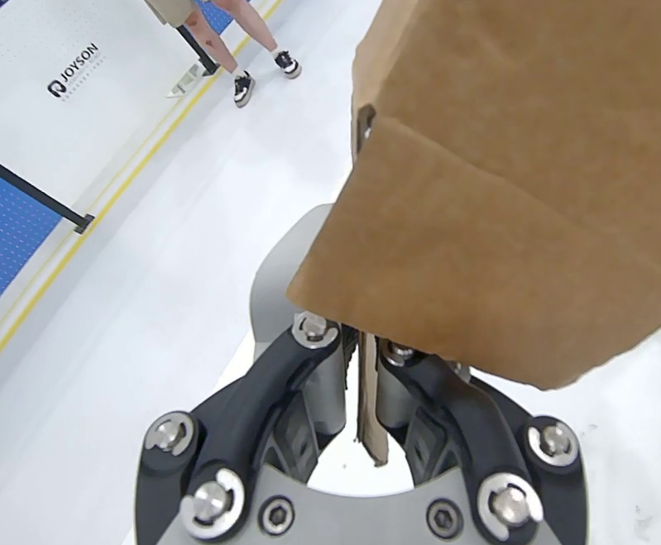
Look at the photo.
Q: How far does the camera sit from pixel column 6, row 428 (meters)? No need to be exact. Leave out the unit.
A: 1.88
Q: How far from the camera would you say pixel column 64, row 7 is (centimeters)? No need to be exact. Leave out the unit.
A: 209
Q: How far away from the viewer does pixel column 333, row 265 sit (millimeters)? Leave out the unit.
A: 74
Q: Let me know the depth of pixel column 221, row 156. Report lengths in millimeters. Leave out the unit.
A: 2138
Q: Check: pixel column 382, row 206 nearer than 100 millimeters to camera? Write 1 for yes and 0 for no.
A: 1
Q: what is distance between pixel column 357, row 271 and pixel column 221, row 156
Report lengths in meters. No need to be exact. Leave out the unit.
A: 2.24
